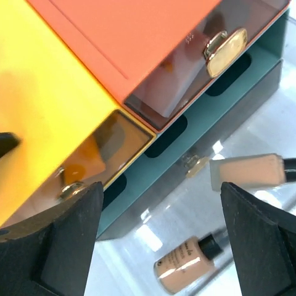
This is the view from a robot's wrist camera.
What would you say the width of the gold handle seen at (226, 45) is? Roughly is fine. 0.04 m
